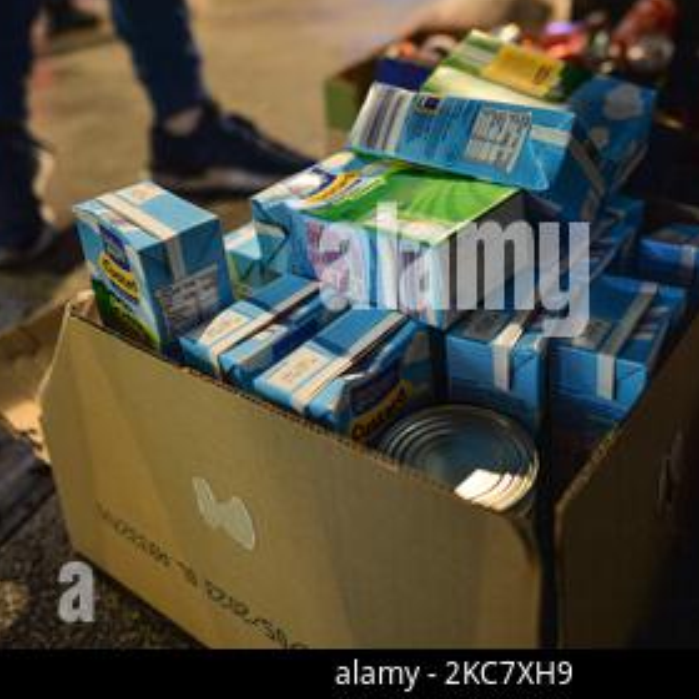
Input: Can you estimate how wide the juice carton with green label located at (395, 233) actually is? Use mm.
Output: About 84 millimeters
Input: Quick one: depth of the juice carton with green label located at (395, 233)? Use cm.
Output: About 66.3 centimeters
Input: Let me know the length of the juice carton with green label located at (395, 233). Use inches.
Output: About 6.6 inches
